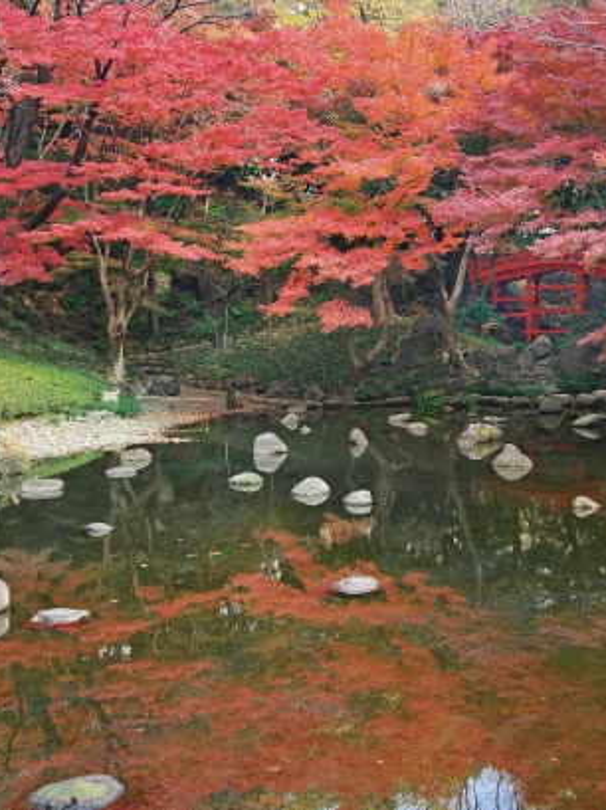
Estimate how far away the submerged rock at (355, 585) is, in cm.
660.5
